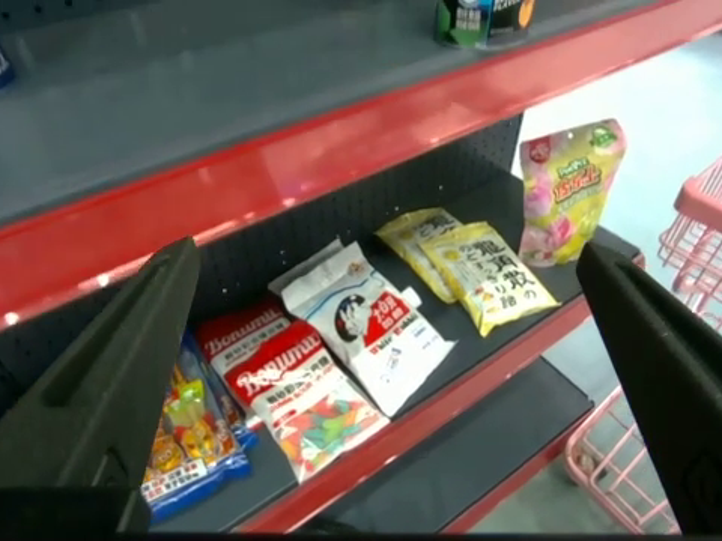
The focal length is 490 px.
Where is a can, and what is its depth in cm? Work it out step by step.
Location: (464, 29)
Edge pixels: (436, 24), (528, 24)
Size in the image = 528 - 436 = 92 px
Physical size ≈ 6.0 cm
Distance = focal length × physical size / size in the image = 490 × 6.0 / 92 = 32.0 cm
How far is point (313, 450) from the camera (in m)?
0.56
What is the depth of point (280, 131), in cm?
26.6
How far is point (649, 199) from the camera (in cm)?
178.1
